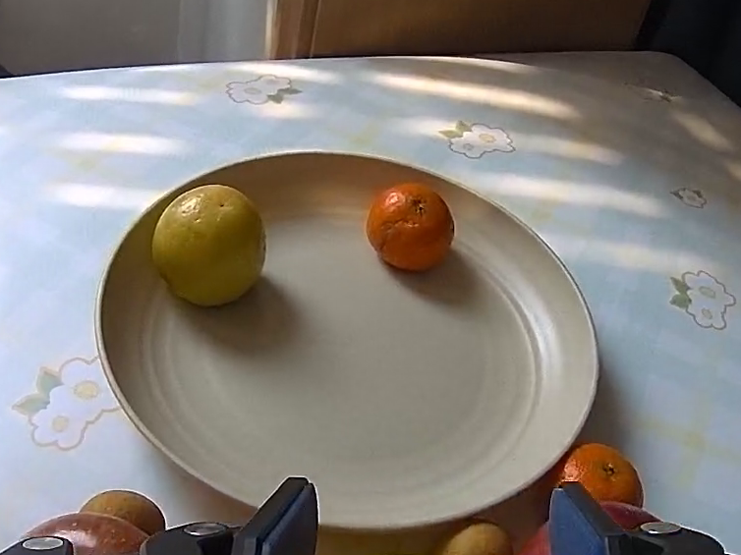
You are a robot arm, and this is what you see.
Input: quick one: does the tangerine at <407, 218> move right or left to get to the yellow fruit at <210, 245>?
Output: left
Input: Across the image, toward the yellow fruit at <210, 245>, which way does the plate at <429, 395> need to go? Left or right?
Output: left
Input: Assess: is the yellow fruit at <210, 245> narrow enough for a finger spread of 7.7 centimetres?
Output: yes
